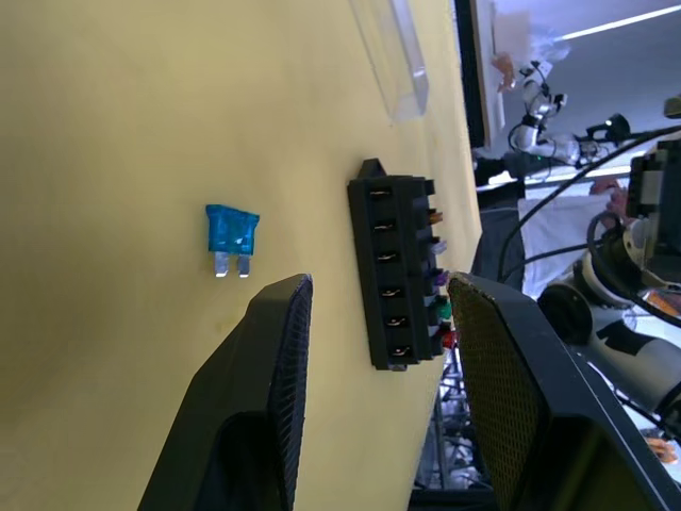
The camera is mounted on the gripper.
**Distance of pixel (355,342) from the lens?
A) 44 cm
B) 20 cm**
B)

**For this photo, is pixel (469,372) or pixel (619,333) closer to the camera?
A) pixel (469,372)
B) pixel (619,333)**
A)

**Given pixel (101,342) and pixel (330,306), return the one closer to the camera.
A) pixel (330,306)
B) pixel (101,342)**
B)

